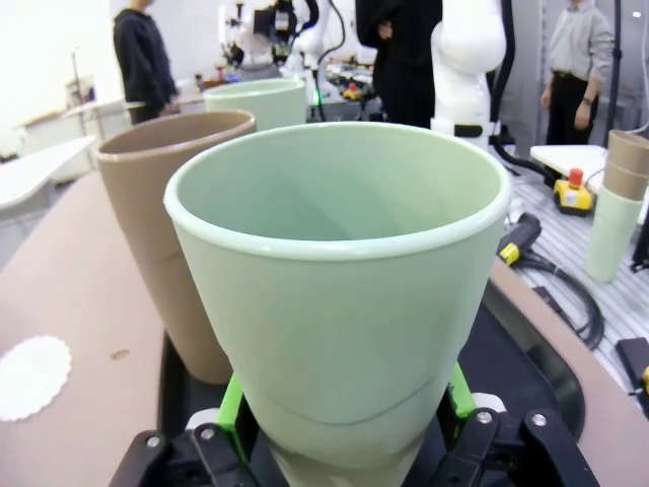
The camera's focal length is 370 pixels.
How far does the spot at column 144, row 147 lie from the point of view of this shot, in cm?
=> 19.8 cm
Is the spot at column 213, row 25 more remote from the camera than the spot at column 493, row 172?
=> Yes
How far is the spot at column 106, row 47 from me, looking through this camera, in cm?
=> 268.8 cm
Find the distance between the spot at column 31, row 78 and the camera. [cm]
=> 304.6 cm
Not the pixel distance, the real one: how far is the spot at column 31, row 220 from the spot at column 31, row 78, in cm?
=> 387.0 cm
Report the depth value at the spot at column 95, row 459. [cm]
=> 17.6 cm
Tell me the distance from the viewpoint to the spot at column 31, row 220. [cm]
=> 86.9 cm
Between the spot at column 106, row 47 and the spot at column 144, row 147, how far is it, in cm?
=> 363.6 cm
